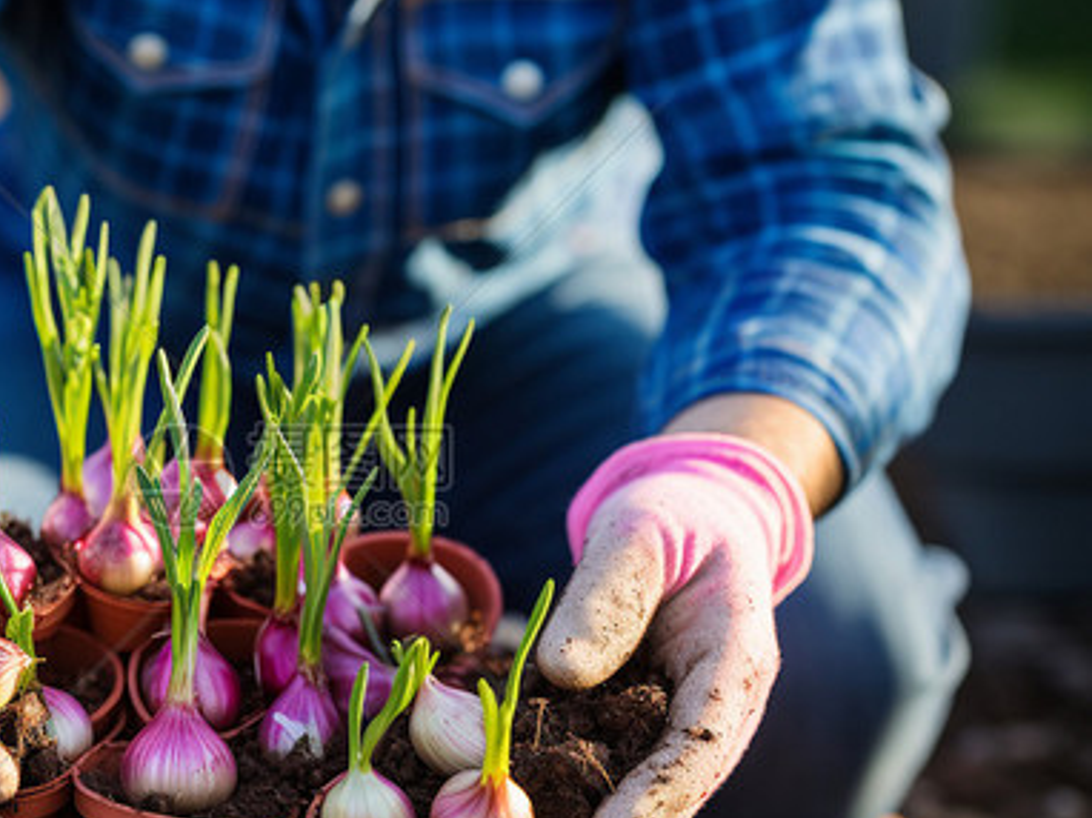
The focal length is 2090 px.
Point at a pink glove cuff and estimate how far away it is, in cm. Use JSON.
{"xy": [721, 473], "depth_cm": 78.4}
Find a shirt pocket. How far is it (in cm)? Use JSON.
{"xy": [501, 84], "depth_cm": 101.9}
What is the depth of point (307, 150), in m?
1.03
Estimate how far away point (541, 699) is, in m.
0.71
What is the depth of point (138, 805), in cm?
69.7
